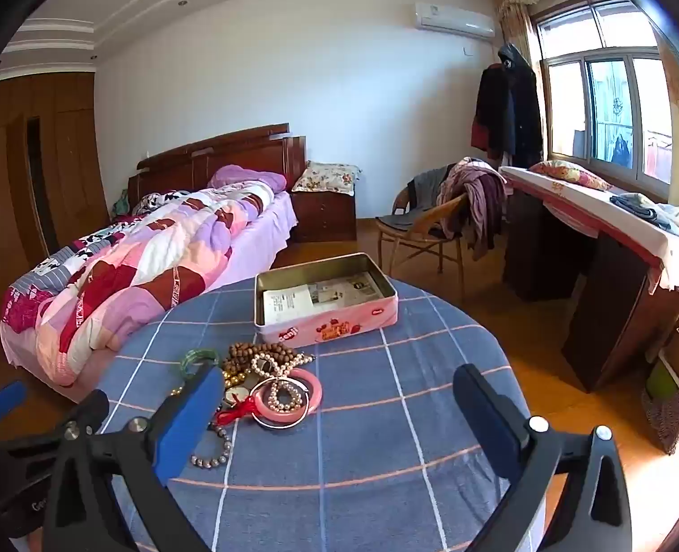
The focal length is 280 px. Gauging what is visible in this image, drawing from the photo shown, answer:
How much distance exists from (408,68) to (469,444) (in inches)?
109.31

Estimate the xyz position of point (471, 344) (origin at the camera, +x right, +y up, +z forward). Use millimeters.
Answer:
(174, -89, 325)

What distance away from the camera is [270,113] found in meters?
2.191

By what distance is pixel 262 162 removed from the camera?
2217 millimetres

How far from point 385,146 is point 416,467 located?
8.357 feet

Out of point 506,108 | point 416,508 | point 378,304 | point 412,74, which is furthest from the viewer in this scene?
point 412,74

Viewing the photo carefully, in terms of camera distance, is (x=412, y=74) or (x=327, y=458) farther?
(x=412, y=74)

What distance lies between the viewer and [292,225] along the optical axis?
221.0cm

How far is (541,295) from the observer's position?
4.484 ft

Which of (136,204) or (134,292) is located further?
(136,204)

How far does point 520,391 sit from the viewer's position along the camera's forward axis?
9.53 inches

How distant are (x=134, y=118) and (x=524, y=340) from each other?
406.7cm

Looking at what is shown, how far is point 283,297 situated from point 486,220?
3.314 feet

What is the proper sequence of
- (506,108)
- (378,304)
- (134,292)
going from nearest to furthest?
(378,304) < (134,292) < (506,108)

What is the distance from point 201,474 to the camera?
190 millimetres

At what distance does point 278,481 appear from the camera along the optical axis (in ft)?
0.633

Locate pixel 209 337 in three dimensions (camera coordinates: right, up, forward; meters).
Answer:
(-0.202, -0.094, 0.386)

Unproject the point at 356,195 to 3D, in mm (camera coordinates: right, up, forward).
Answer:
(162, 768, 2538)

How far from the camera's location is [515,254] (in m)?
1.446

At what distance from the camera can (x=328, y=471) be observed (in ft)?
0.663

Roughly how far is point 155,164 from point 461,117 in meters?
3.130

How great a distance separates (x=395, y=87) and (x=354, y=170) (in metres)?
0.920

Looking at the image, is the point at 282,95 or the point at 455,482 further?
the point at 282,95
